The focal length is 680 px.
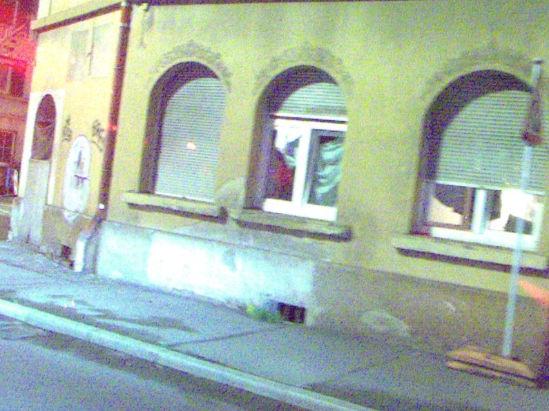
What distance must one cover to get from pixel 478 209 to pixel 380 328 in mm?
1679

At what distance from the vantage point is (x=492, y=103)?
7305 mm

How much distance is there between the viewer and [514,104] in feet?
23.5

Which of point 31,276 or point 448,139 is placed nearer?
point 448,139

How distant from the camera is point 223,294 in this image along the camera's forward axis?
28.7 ft

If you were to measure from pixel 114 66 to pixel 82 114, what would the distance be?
1246 mm

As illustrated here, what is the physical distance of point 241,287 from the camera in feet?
28.1

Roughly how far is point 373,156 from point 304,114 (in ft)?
3.95

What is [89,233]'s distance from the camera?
1013cm

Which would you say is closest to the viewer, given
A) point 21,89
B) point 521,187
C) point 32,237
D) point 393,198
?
point 521,187

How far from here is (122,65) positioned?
32.4ft

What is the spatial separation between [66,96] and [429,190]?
677 centimetres

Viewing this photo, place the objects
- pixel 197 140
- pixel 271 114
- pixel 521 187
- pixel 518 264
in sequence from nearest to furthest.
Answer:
pixel 518 264
pixel 521 187
pixel 271 114
pixel 197 140

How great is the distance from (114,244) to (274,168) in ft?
8.27

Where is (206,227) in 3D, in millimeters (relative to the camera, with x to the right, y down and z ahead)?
(-876, 272, 8987)

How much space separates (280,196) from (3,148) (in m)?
27.3

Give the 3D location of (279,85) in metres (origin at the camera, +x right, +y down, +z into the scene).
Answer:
(0.07, -1.47, 8.72)

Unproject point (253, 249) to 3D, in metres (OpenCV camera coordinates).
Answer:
(-0.25, 0.53, 8.53)

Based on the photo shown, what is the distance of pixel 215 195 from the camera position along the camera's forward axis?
9130mm

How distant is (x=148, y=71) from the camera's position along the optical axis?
31.6 feet

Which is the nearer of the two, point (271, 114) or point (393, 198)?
point (393, 198)

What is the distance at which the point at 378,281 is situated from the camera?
7.63 meters

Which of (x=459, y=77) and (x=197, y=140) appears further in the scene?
(x=197, y=140)
